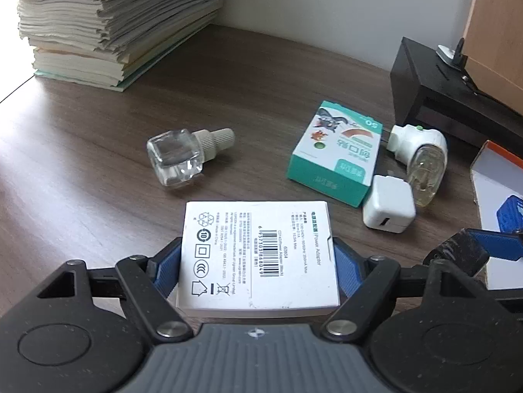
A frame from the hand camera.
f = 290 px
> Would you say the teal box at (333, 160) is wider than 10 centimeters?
No
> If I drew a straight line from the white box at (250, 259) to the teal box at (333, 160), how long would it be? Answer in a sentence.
In the real scene, the white box at (250, 259) and the teal box at (333, 160) are separated by 13.6 centimeters, point to point.
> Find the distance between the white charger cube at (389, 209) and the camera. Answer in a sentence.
The white charger cube at (389, 209) lies at roughly 21.2 centimeters from the camera.
